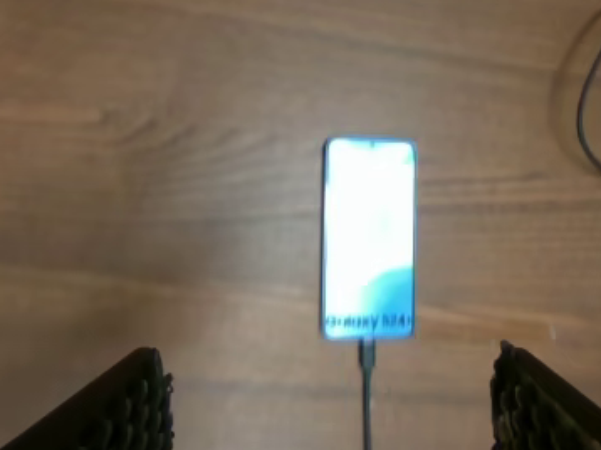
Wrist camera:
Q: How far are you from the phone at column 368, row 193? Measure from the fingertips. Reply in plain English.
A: The Euclidean distance from the gripper fingertips to the phone at column 368, row 193 is 0.346 metres.
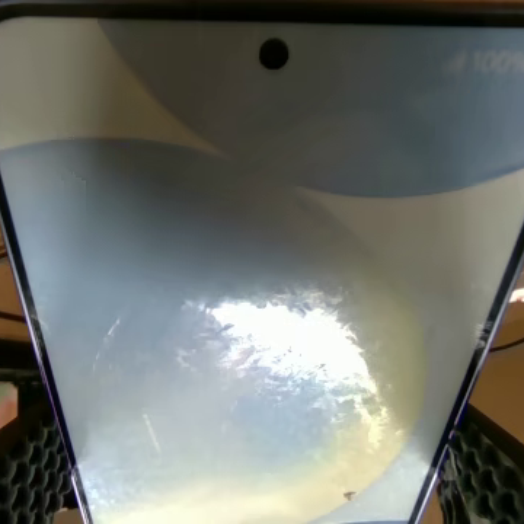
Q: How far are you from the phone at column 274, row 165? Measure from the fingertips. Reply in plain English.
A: The Euclidean distance from the gripper fingertips to the phone at column 274, row 165 is 0.057 metres.
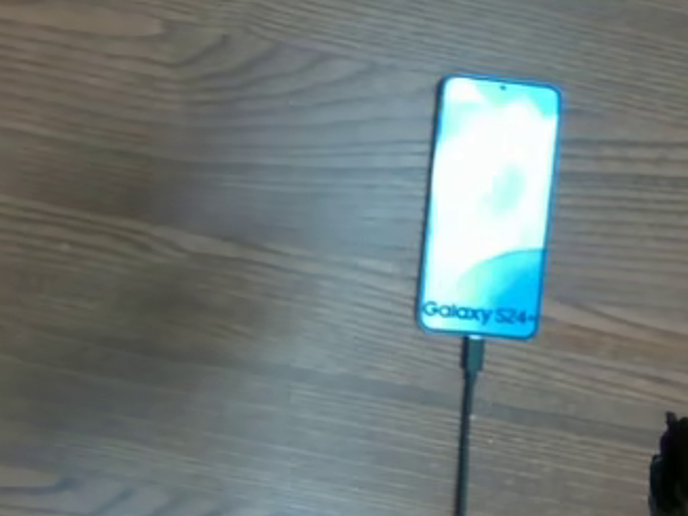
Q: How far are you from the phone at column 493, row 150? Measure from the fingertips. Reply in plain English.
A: The Euclidean distance from the gripper fingertips to the phone at column 493, row 150 is 0.355 metres.
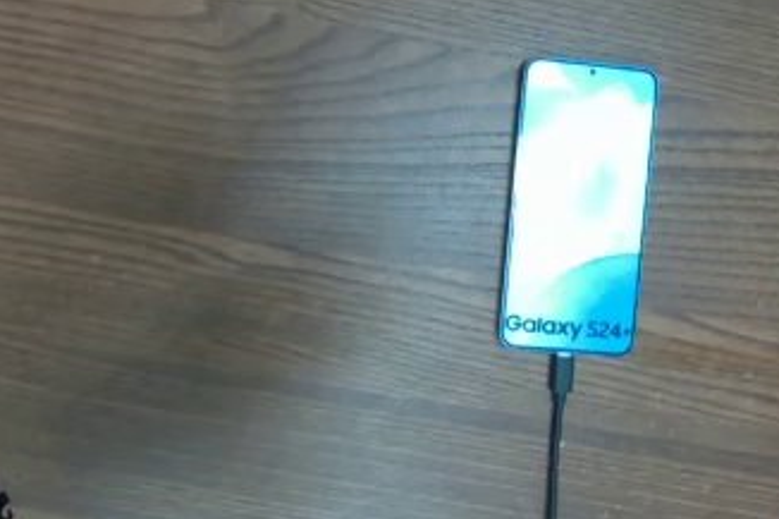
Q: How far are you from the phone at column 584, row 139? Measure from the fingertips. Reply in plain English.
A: The Euclidean distance from the gripper fingertips to the phone at column 584, row 139 is 0.354 metres.
